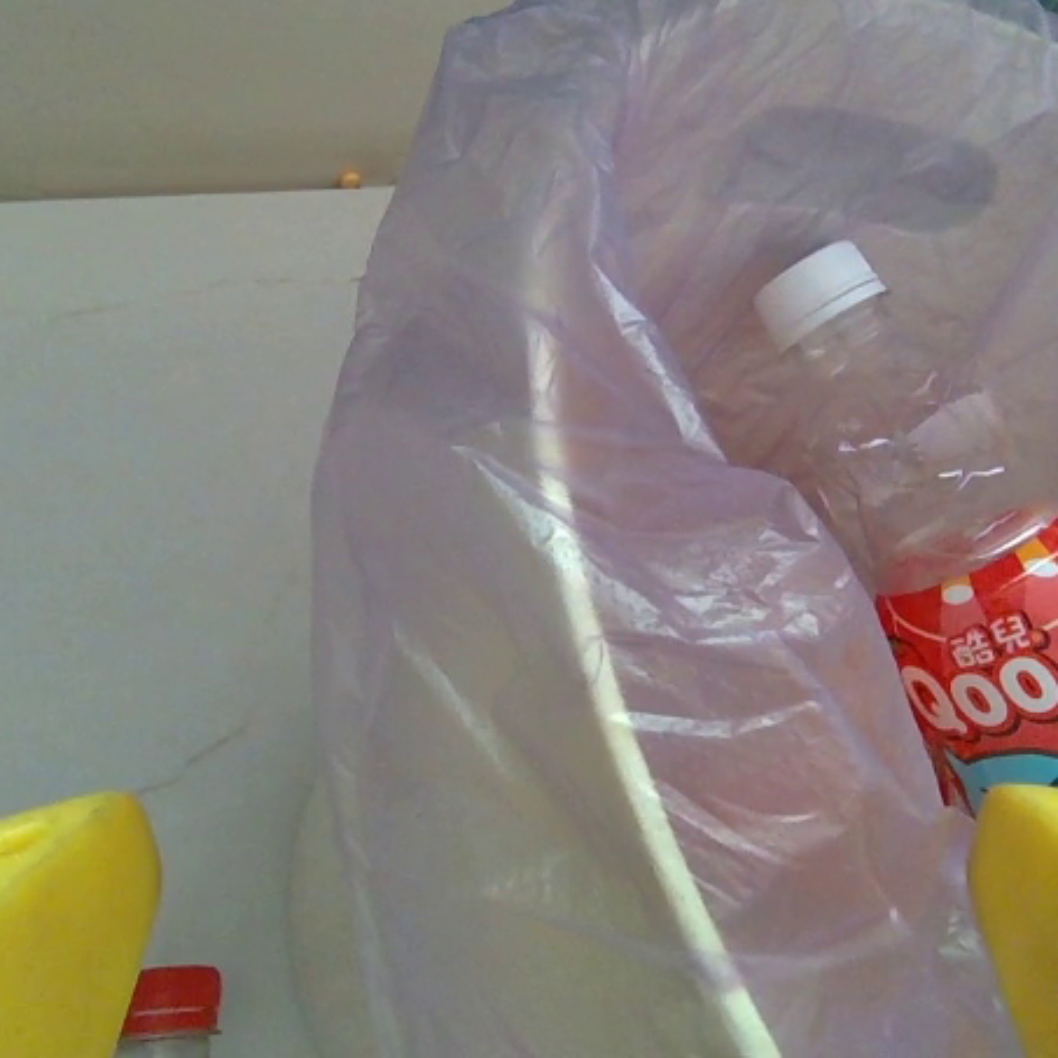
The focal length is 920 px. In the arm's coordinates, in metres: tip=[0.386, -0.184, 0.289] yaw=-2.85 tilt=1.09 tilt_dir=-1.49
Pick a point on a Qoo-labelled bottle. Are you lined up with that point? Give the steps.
Qoo-labelled bottle: at (1012, 638)
Spot straight below the gripper: (252, 1035)
Offset right in the picture ~ 0.131 m
Offset up in the picture ~ 0.067 m
Picture right, in the arm's axes = (cos(yaw), sin(yaw)) = (cos(-2.85), sin(-2.85)) = (-0.958, -0.287)
Picture up, in the arm's axes = (-sin(yaw), cos(yaw)) = (0.287, -0.958)
Move = offset right * picture right + offset up * picture up = 0.131 * (-0.958, -0.287) + 0.067 * (0.287, -0.958) = (-0.106, -0.102) m
Goal = tip + move = (0.386, -0.184) + (-0.106, -0.102) = (0.280, -0.286) m
Distance to move = sqrt((-0.106)**2 + (-0.102)**2) = 0.147 m
Lined up (within 0.02 m)? 0.147 >= 0.02, so no
